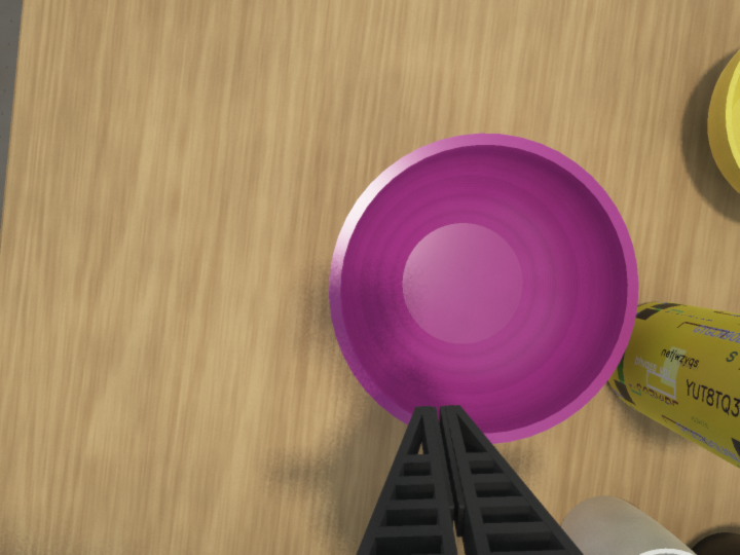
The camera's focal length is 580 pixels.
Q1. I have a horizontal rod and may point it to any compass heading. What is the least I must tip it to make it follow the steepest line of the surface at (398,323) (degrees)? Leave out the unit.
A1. 33

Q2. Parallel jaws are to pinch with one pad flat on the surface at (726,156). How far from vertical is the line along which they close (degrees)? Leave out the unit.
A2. 86

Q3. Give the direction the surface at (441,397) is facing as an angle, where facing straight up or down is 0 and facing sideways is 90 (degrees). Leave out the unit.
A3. 57

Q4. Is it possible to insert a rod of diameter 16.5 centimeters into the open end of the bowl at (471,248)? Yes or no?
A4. no

